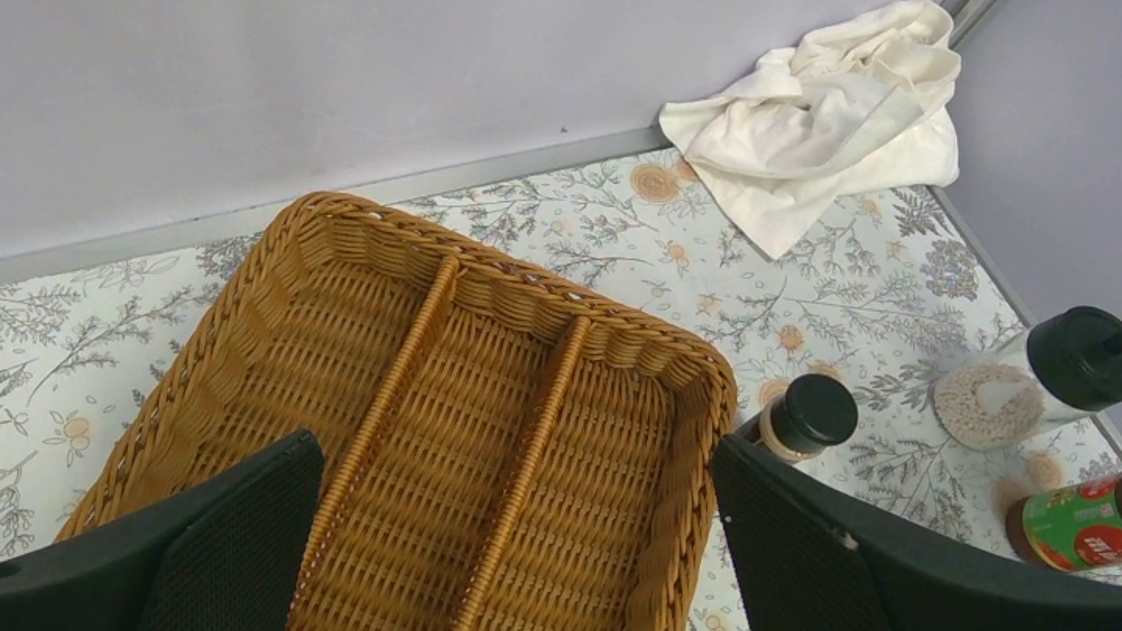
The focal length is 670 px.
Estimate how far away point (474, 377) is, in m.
0.435
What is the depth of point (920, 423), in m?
0.490
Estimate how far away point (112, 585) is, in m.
0.073
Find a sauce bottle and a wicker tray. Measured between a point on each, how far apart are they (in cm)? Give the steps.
Sauce bottle: pixel (1110, 521), depth ≈ 39.6 cm
Wicker tray: pixel (513, 408), depth ≈ 42.9 cm
Offset across the image ≈ 36.3 cm
Depth offset = 42.9 − 39.6 = 3.3 cm
Distance = √(offset across the image² + depth offset²) = √(36.3² + 3.3²) = 36.4 cm
